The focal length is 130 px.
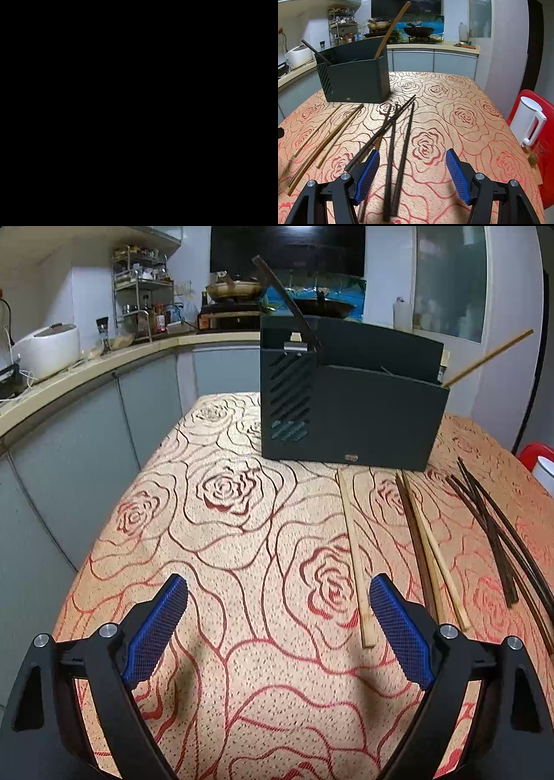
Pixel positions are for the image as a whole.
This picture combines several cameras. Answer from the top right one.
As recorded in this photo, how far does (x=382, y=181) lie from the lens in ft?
0.464

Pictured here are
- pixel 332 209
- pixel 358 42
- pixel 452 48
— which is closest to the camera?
pixel 332 209

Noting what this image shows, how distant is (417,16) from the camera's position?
48.53 inches

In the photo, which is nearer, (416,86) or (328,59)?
(328,59)

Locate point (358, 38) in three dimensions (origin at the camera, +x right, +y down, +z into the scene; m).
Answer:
(-0.726, -0.968, 1.318)

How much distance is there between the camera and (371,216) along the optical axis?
99 millimetres

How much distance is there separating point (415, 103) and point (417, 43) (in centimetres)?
91.4

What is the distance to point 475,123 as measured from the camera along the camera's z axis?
0.808ft

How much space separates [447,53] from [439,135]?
0.948 meters

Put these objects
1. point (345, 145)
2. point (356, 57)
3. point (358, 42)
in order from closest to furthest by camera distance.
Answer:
point (345, 145) → point (358, 42) → point (356, 57)

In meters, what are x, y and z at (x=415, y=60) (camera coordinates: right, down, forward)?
(-0.005, -0.449, 1.047)

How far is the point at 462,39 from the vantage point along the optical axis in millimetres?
1233

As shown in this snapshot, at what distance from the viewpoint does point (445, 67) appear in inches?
40.79

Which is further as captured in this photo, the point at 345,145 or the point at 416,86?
the point at 416,86

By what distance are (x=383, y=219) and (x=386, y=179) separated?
0.181ft

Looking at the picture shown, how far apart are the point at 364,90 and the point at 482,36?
40.95 inches

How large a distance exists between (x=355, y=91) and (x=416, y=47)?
860 millimetres

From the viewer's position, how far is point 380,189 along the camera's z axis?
132mm

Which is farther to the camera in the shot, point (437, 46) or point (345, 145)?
point (437, 46)

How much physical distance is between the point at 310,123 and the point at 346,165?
0.186 meters

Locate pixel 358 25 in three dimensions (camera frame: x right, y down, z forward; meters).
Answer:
(-0.783, -1.230, 1.338)

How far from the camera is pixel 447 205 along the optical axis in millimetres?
115

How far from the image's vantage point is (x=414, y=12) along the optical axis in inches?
44.58
